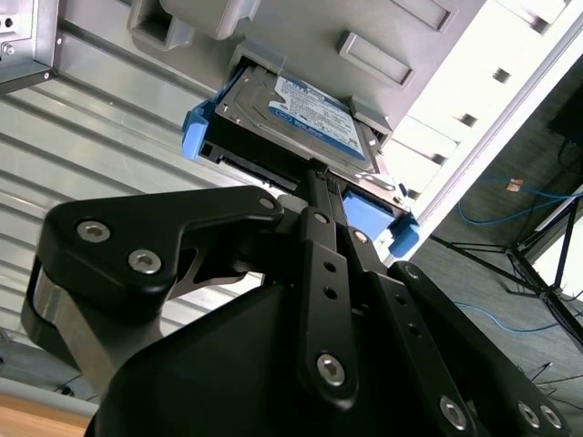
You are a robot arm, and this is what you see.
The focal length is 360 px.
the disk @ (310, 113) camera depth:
21 centimetres
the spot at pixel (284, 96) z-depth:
22 centimetres
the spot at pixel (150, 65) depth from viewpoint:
29 centimetres
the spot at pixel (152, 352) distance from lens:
6 centimetres
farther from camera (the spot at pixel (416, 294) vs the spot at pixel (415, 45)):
the spot at pixel (415, 45)
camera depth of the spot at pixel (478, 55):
28 centimetres
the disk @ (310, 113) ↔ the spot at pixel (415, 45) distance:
12 centimetres
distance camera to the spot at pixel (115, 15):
27 centimetres
